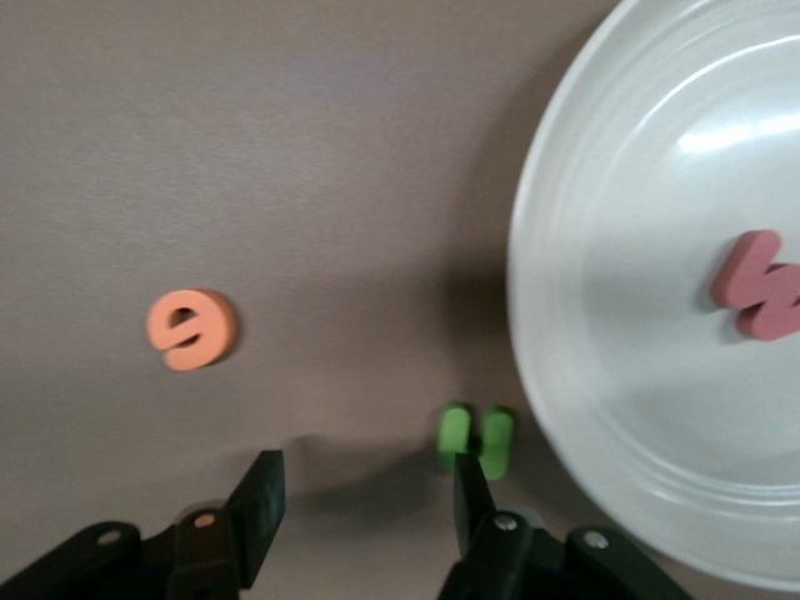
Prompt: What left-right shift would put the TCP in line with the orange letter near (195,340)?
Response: For the orange letter near (195,340): 5.7 centimeters to the left.

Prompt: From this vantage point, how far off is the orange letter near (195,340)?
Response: It's about 15.8 centimeters away.

